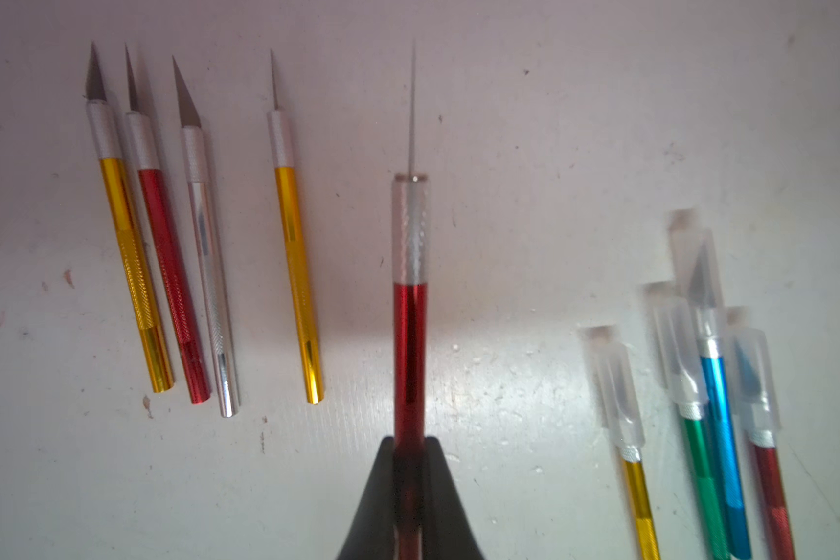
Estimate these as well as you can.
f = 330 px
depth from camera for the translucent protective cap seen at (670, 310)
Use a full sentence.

The camera depth at the translucent protective cap seen at (670, 310) is 12.9 centimeters.

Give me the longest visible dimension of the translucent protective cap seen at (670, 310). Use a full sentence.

Along its longest axis, the translucent protective cap seen at (670, 310) measures 4.9 centimeters.

